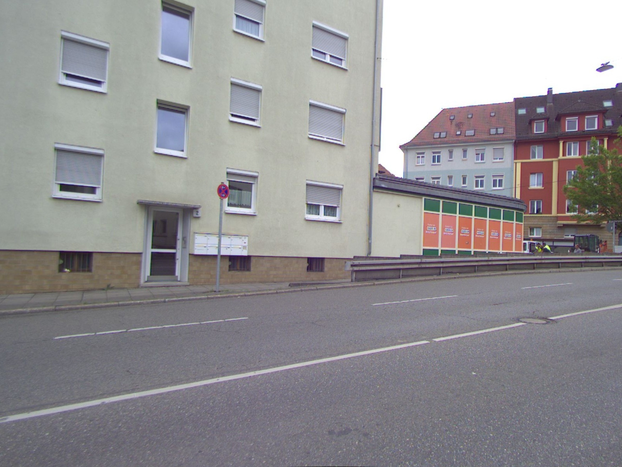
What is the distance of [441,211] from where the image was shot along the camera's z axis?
17.6 meters

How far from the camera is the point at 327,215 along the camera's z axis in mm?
14822

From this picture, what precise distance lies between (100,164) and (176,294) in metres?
4.29

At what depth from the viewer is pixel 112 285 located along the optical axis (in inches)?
435

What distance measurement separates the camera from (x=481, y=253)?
53.3 feet

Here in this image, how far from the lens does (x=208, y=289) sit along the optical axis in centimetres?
1071

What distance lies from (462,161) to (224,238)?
44324 millimetres

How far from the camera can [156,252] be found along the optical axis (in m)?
13.9

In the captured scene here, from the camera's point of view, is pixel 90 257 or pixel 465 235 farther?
pixel 465 235

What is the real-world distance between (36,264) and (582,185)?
97.9 ft

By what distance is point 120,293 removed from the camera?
32.9 feet

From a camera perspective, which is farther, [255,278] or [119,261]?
[255,278]

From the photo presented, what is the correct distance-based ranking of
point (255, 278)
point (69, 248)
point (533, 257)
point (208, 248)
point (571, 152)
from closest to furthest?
point (69, 248), point (208, 248), point (255, 278), point (533, 257), point (571, 152)

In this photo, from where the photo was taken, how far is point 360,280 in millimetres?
12633

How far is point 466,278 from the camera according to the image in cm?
1357

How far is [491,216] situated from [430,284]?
32.3ft

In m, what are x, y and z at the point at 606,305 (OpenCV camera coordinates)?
(6.48, 1.52, 7.97)

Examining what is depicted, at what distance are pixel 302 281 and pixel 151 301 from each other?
442 centimetres

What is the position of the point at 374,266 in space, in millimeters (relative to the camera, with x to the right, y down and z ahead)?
(2263, 1137, 13494)

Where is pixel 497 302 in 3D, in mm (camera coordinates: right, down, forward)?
(4281, 1532, 8492)

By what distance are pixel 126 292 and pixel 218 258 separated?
10.6 ft

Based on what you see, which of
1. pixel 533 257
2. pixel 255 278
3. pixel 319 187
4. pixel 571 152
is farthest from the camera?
pixel 571 152

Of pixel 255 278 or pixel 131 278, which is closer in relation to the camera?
pixel 131 278
